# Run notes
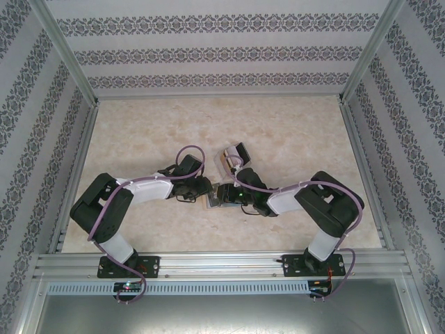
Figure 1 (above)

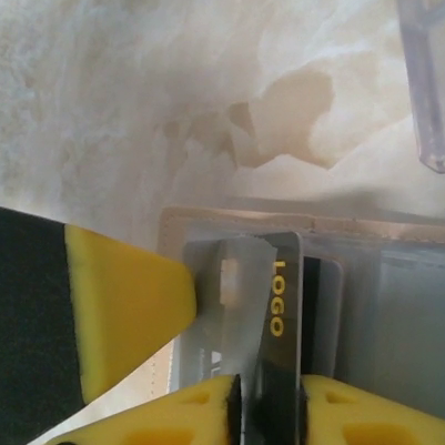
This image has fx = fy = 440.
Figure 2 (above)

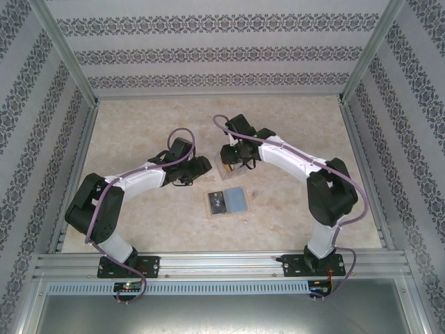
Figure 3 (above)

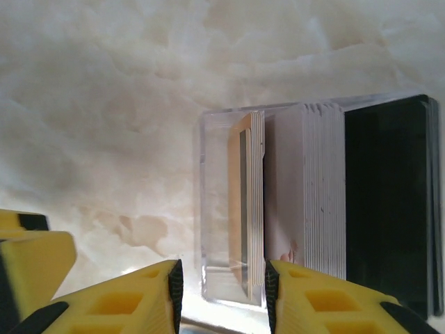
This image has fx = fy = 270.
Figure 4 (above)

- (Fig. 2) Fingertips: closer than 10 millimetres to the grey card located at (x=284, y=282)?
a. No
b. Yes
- a
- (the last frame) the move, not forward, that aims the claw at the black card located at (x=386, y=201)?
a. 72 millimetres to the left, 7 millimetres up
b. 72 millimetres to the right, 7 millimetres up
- b
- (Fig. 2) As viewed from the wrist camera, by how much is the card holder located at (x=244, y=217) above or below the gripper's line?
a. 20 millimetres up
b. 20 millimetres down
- a
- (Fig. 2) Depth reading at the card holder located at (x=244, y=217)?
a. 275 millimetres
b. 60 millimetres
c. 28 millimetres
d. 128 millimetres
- d
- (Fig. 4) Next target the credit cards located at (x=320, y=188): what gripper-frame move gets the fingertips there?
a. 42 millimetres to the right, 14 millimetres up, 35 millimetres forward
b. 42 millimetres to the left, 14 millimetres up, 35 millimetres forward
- a
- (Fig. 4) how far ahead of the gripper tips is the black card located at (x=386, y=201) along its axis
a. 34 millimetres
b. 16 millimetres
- a
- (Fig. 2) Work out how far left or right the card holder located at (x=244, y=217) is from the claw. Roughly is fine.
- 7 millimetres to the left.
